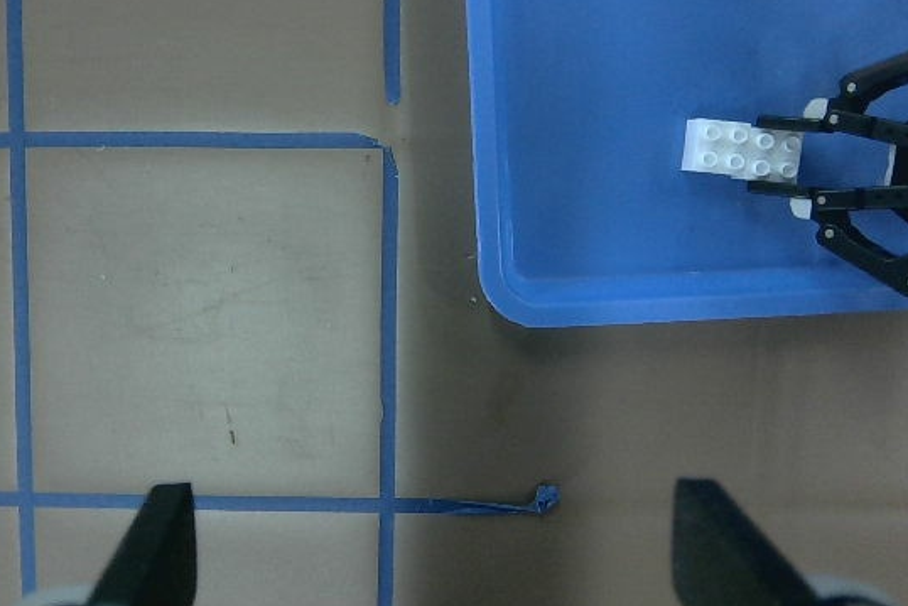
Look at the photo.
The blocks near [745, 147] — depth? Report lengths in centimetres. Reply in plain English. It's roughly 47.4 centimeters from the lens.
The blocks near [745, 147] is the target. How far do I shift sideways and vertically to align? Report lengths in centimetres. Reply in plain English. Roughly 21.0 centimeters right and 6.1 centimeters up.
